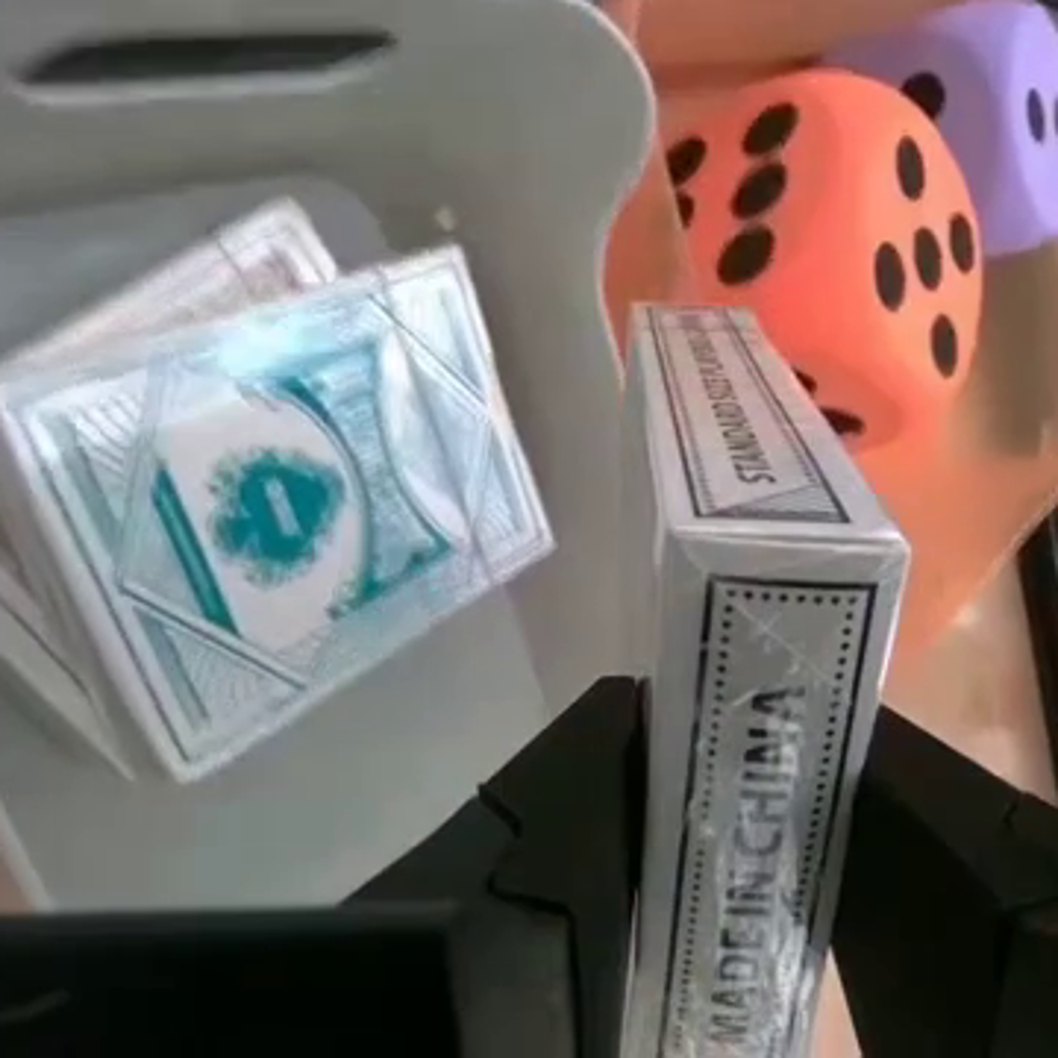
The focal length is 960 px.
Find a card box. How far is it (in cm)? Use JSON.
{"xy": [762, 677], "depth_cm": 7.8}
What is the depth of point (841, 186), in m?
0.225
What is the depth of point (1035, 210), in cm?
31.6
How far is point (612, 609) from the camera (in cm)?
22.5
